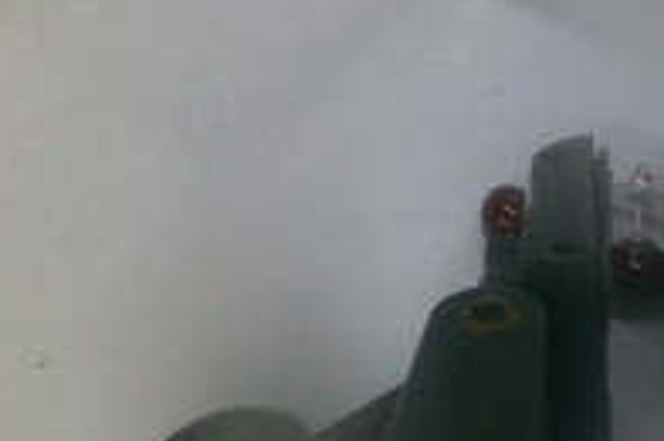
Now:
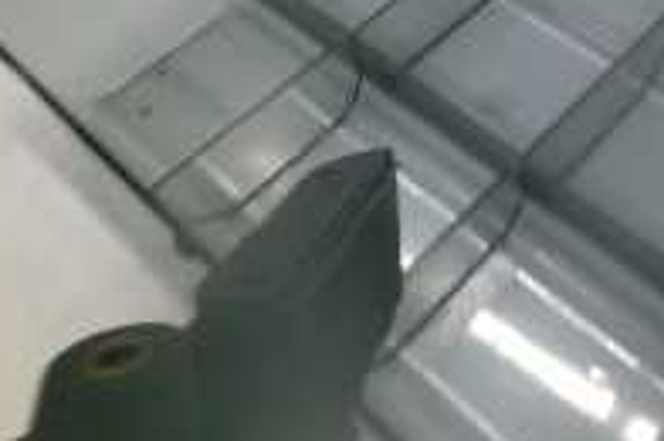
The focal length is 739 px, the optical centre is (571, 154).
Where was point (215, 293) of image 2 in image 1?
on the gripper
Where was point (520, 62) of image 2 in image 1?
out of view
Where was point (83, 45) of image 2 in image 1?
out of view
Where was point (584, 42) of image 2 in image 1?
out of view
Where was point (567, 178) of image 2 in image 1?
out of view
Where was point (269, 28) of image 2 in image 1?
out of view
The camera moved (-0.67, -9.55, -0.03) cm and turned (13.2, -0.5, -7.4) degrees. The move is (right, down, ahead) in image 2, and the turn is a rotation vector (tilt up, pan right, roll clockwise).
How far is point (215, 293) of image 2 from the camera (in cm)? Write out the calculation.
In image 1: it moves with the camera, so can't triangulate
Depth by eye ~ 6.8 cm
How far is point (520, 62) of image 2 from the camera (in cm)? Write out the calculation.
In image 1: out of view, so can't triangulate
Depth by eye ~ 21.1 cm
